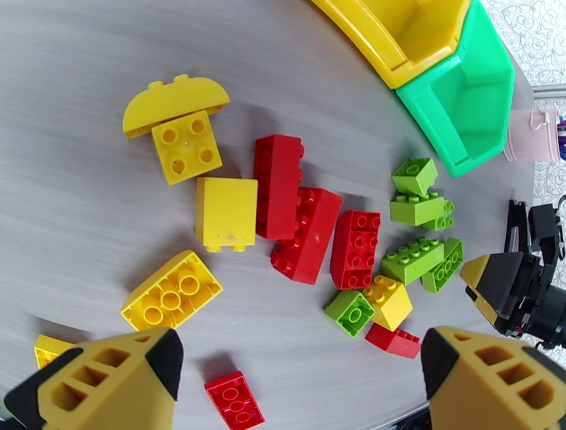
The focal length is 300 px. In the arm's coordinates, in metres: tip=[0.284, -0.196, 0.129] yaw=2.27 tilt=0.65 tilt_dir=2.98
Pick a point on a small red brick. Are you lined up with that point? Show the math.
Small red brick: at (233, 399)
Where the gripper would land, going straight down: (213, 277)
Error right in the picture ≈ 0.006 m
Error up in the picture ≈ -0.105 m
Picture right, in the arm's axes = (cos(yaw), sin(yaw)) = (cos(2.27), sin(2.27)) = (-0.644, 0.765)
Picture up, in the arm's axes = (-sin(yaw), cos(yaw)) = (-0.765, -0.644)
Move = error right × picture right + error up × picture up = 0.006 × (-0.644, 0.765) + (-0.105) × (-0.765, -0.644) = (0.076, 0.072) m
Goal = tip + move = (0.284, -0.196) + (0.076, 0.072) = (0.360, -0.124) m
Length of the move = √(0.076² + 0.072²) = 0.105 m
Lined up (within 0.02 m)? 0.105 ≥ 0.02, so no
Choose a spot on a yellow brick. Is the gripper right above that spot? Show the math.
Yellow brick: at (171, 291)
Where the gripper would land, going straight down: (213, 277)
Error right in the picture ≈ -0.027 m
Error up in the picture ≈ -0.006 m
Picture right, in the arm's axes = (cos(yaw), sin(yaw)) = (cos(2.27), sin(2.27)) = (-0.644, 0.765)
Picture up, in the arm's axes = (-sin(yaw), cos(yaw)) = (-0.765, -0.644)
Move = error right × picture right + error up × picture up = -0.027 × (-0.644, 0.765) + (-0.006) × (-0.765, -0.644) = (0.022, -0.017) m
Goal = tip + move = (0.284, -0.196) + (0.022, -0.017) = (0.306, -0.213) m
Length of the move = √(0.022² + (-0.017)²) = 0.028 m
Lined up (within 0.02 m)? 0.028 ≥ 0.02, so no
